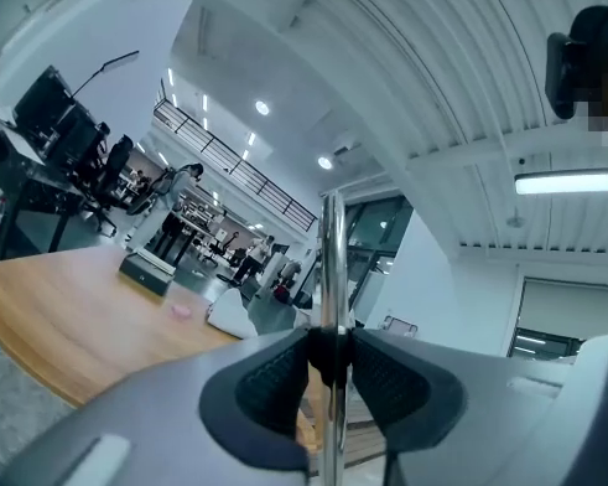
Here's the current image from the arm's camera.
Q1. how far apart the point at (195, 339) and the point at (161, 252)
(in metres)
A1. 2.81

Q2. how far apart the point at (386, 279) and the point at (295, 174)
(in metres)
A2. 5.80

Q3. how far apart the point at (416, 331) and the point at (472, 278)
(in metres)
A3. 1.20

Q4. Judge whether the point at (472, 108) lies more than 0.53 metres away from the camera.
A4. yes

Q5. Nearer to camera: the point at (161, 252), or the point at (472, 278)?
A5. point at (472, 278)

